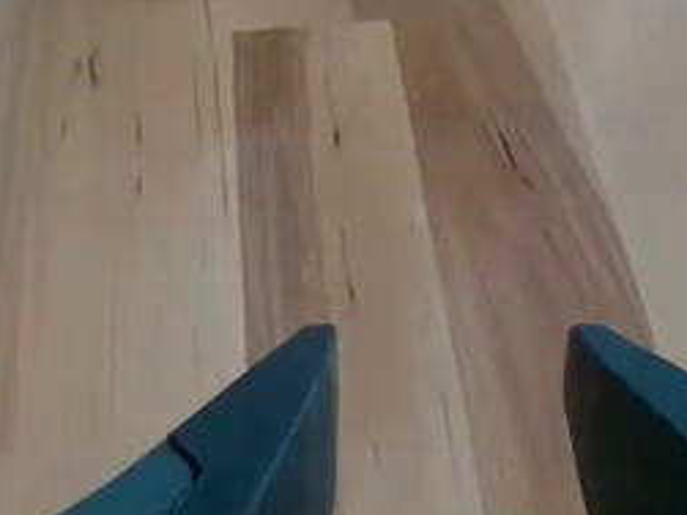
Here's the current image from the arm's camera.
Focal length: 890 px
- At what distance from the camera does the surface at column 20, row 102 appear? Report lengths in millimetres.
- 231 millimetres.
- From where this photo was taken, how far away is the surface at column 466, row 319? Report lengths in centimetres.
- 20 centimetres.
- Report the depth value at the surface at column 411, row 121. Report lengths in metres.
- 0.22 metres.
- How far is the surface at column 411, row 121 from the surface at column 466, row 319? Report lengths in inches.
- 2 inches.
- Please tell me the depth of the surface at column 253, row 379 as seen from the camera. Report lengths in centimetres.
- 9 centimetres.
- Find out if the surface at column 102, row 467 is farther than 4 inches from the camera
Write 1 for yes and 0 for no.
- 1
